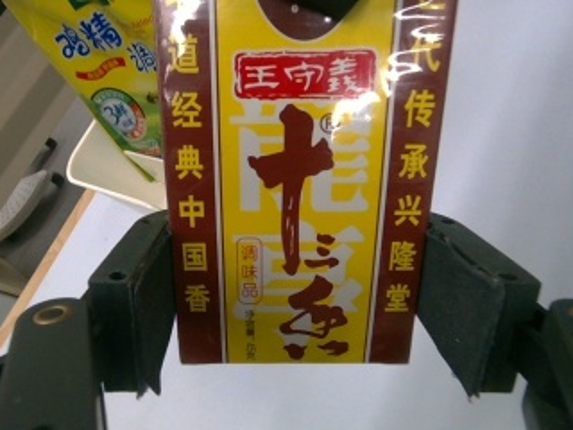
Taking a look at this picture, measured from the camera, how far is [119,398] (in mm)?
274

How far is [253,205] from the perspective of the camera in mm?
79

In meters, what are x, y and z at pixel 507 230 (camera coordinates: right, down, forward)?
(0.115, 0.008, 0.213)

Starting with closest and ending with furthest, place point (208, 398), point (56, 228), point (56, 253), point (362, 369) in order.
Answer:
point (362, 369) → point (208, 398) → point (56, 253) → point (56, 228)

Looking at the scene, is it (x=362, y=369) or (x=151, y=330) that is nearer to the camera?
(x=151, y=330)

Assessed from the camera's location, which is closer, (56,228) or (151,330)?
(151,330)

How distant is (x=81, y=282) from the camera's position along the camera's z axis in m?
0.353

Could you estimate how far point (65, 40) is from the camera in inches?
8.86

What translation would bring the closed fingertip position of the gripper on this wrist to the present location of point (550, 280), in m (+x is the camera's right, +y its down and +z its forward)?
(0.125, 0.024, 0.080)

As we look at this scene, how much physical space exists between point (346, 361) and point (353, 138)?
48mm

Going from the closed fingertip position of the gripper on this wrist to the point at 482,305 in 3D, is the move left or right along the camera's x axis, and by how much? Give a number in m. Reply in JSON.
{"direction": "right", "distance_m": 0.032}

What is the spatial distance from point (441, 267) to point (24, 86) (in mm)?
1457

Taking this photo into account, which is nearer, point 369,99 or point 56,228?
point 369,99

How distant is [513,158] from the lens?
0.229m

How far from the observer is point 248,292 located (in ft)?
0.269

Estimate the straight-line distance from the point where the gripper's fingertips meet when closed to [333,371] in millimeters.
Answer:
133

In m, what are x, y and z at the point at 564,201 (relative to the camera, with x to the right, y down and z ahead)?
(0.140, -0.007, 0.208)

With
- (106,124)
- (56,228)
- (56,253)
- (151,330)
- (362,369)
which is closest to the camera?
(151,330)

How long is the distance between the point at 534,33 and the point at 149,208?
26.4 centimetres

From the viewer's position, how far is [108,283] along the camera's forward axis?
2.39 inches

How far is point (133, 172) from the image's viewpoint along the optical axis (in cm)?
31.3

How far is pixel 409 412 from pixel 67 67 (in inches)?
11.12

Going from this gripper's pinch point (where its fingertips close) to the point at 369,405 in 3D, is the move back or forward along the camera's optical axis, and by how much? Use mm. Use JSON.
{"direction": "forward", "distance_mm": 89}

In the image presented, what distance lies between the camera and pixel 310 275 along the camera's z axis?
0.082 m

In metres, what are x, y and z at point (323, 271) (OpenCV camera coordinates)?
(0.007, 0.012, 0.082)

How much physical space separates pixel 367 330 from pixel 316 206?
0.029m

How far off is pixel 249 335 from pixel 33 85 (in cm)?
144.4
